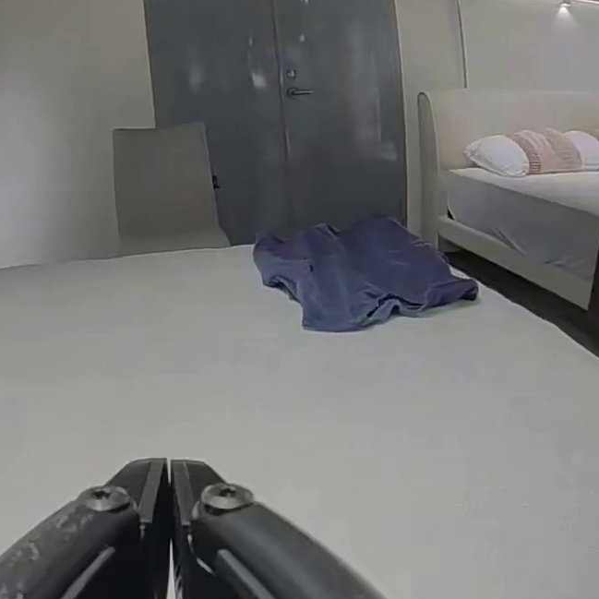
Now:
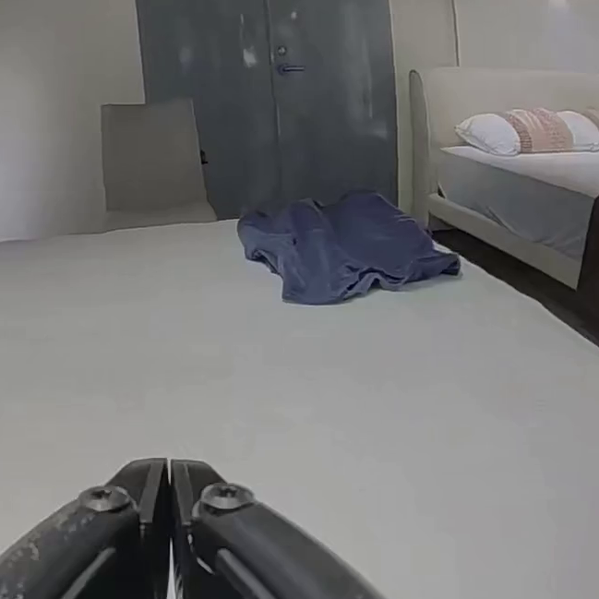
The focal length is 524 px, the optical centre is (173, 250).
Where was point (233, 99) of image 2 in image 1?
[242, 123]
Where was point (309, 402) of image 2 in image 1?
[332, 430]
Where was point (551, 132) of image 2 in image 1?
[559, 152]
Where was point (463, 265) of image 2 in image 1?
[481, 290]
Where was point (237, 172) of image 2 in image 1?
[247, 196]
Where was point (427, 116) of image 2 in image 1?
[436, 139]
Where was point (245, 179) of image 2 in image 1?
[255, 203]
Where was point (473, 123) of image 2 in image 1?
[482, 145]
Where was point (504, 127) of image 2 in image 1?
[513, 149]
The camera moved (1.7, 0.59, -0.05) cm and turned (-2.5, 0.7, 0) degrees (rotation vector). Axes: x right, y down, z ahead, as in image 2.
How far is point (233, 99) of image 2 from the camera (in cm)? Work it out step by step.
In image 1: (242, 123)
Lens distortion: small
Corrected for the turn = (242, 123) rotated by (2.5, -0.7, 0) degrees = (236, 99)
Shift in x = 236 - 233 = 3 px, too small to triangulate
Estimated depth: about 282.5 cm
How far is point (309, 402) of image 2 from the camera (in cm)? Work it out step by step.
In image 1: (332, 430)
Lens distortion: too large to triangulate
Estimated depth: about 52.6 cm
